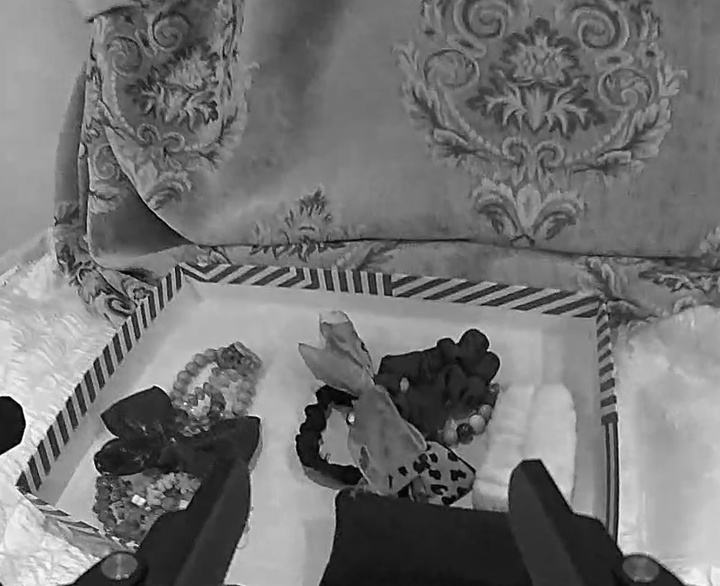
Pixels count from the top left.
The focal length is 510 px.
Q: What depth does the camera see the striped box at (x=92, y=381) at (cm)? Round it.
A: 31
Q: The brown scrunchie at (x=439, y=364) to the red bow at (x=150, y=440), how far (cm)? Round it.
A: 18
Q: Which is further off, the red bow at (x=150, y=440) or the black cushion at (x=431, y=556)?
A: red bow
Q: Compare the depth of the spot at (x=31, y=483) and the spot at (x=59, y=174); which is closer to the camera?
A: spot at (x=31, y=483)
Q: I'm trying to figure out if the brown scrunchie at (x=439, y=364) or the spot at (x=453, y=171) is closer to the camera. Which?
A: brown scrunchie at (x=439, y=364)
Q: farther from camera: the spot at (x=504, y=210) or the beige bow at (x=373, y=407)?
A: spot at (x=504, y=210)
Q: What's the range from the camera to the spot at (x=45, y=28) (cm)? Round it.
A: 45
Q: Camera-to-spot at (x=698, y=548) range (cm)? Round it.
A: 19
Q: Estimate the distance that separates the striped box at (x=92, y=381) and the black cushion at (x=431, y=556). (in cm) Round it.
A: 25
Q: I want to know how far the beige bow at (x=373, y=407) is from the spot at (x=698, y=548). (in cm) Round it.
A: 19
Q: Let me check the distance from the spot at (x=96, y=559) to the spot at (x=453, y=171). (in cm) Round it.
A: 35
